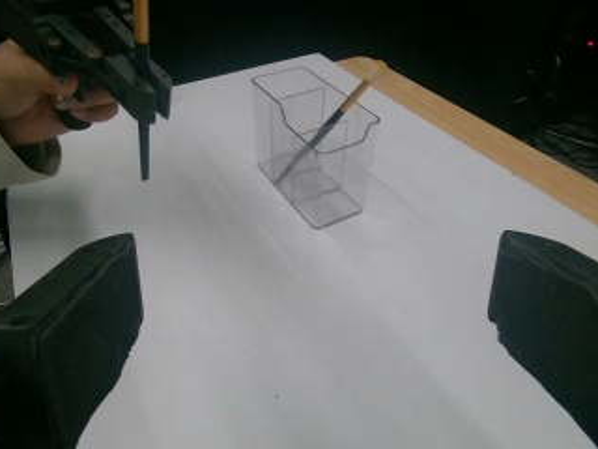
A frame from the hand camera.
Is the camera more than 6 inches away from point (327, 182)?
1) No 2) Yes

2)

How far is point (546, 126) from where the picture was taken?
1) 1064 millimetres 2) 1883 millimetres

2)

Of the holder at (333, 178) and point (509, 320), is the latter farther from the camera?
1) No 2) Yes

1)

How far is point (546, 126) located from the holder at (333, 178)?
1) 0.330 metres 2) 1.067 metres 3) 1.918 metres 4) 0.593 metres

3)

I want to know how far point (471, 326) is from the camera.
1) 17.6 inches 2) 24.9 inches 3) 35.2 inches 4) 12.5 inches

4)

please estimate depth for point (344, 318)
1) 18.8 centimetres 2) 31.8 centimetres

2)

